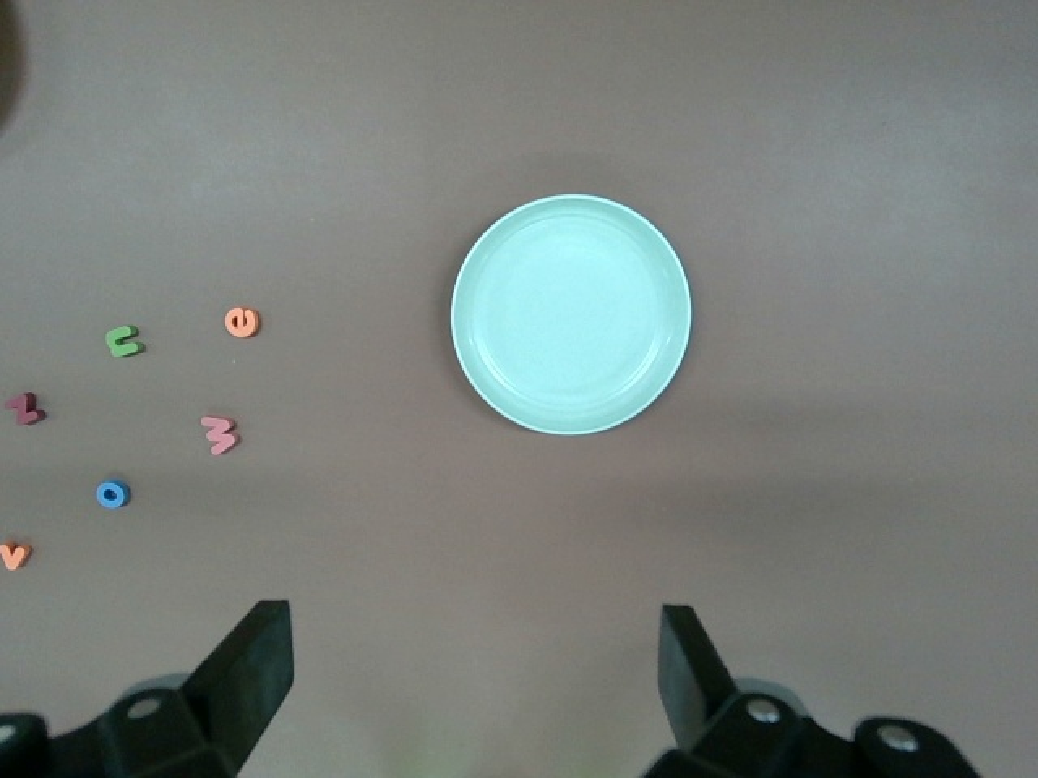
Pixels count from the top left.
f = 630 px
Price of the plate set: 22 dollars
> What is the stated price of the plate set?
22 dollars
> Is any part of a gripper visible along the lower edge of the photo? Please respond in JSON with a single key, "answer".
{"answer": "yes"}
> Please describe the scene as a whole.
A round mint-green plate rests on a plain grey-brown surface, with nothing on it. Several small, colourful letter-shaped pieces are scattered to its left, and two black gripper fingers extend into view from the bottom edge.
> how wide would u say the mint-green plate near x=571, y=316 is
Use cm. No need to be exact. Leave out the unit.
20
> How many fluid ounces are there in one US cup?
8 fluid ounces
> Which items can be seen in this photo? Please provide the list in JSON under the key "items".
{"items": ["mint-green plate", "green letter-shaped piece", "orange rounded letter-shaped piece", "dark red letter-shaped piece", "pink letter-shaped piece", "blue ring-shaped piece", "orange V-shaped piece", "black gripper fingers"]}
